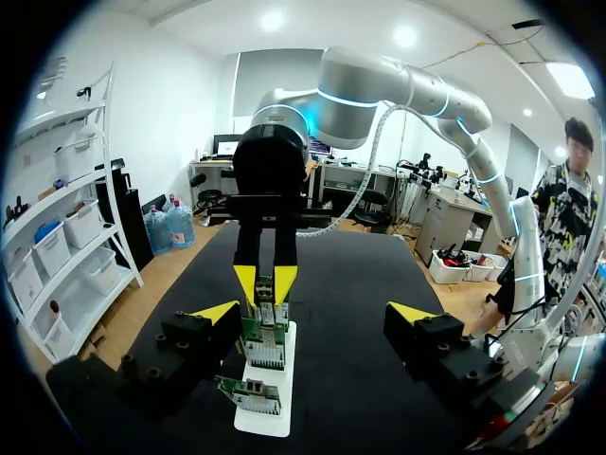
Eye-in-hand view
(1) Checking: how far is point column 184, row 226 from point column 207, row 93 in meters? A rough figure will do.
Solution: I get 2.1 m.
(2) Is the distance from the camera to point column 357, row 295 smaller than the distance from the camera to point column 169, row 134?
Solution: yes
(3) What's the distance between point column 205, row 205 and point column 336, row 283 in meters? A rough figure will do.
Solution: Around 2.7 m, point to point.
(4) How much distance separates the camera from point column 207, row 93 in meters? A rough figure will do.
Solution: Maybe 2.2 m.
